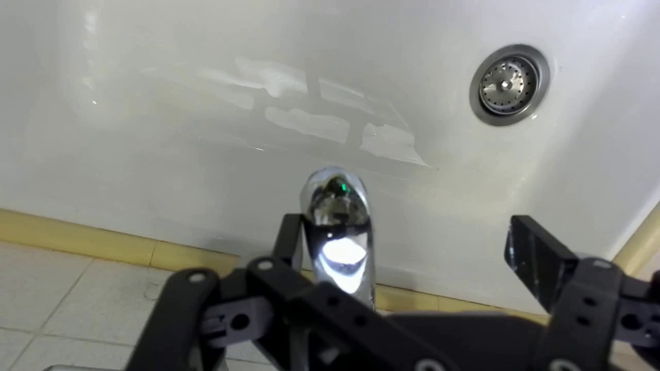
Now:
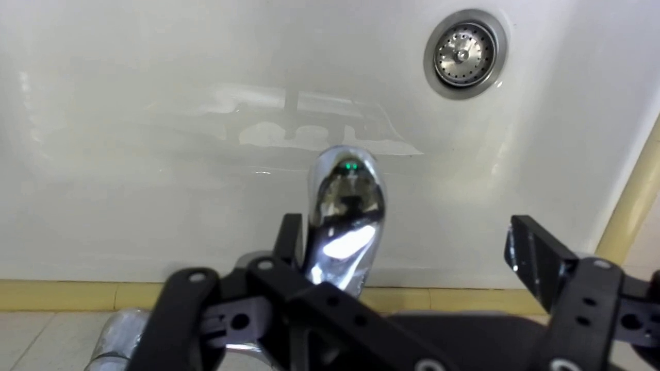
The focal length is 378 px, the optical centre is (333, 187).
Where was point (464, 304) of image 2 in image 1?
hidden
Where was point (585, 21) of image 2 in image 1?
[625, 77]
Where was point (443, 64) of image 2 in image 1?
[486, 89]
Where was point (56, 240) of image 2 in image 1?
[100, 188]
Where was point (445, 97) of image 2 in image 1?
[481, 120]
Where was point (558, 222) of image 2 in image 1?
hidden
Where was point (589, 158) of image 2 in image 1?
[603, 204]
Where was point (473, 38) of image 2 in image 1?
[519, 71]
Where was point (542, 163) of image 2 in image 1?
[557, 198]
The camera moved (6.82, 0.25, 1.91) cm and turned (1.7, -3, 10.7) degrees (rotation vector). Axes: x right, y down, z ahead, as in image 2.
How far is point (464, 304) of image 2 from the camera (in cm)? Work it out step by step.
Match in image 1: hidden, so can't triangulate
Depth: about 43.7 cm
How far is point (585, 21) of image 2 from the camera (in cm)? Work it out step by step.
Match in image 1: (625, 77)
Lens distortion: small
Corrected for the turn = (625, 77) rotated by (-1.7, 3, -10.7) degrees = (629, 29)
Parallax in x = 629 - 585 = 44 px
Pixels from centre = 629 - 333 = 296 px
Depth = (focal length * move right - pixels from centre * move ahead) / parallax = (378 * 6.82 - 296 * 1.91) / 44 = (2577.96 - 565.36) / 44 = 2012.6 / 44 = 45.7 cm
